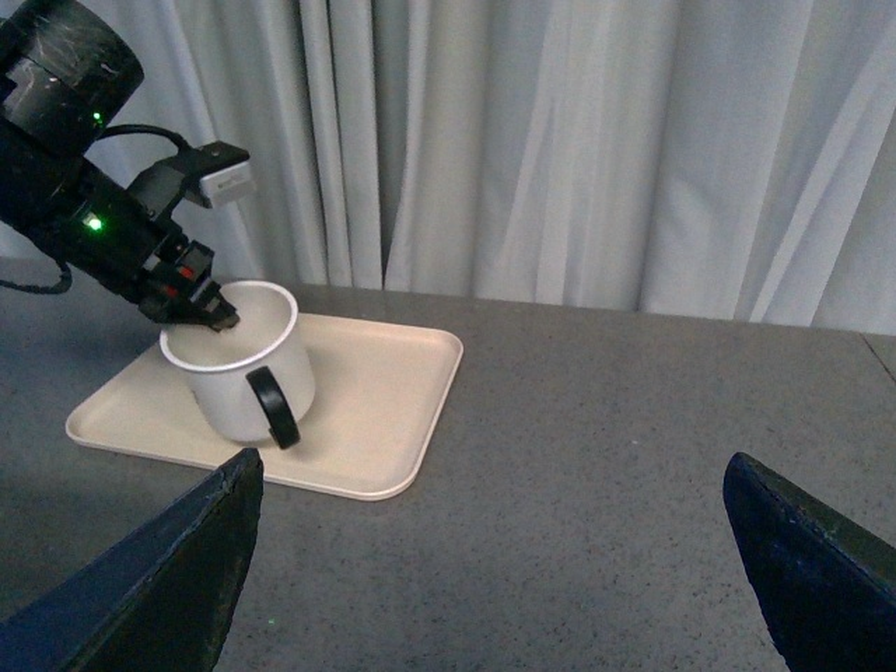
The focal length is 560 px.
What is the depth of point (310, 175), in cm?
61.7
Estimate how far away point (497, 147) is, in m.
0.56
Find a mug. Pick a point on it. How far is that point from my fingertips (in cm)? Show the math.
Where the fingertips would meet: pixel (492, 468), depth ≈ 10.0 cm
Mug: pixel (249, 377), depth ≈ 38.5 cm
Forward = object depth − fingertip depth = 38.5 − 10.0 = 28.5 cm
Right of the fingertips ≈ -14.5 cm
Down from the fingertips ≈ 0.1 cm
Distance = √(forward² + right² + down²) = √(28.5² + (-14.5)² + 0.1²) = 32.0 cm
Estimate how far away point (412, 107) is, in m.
0.54
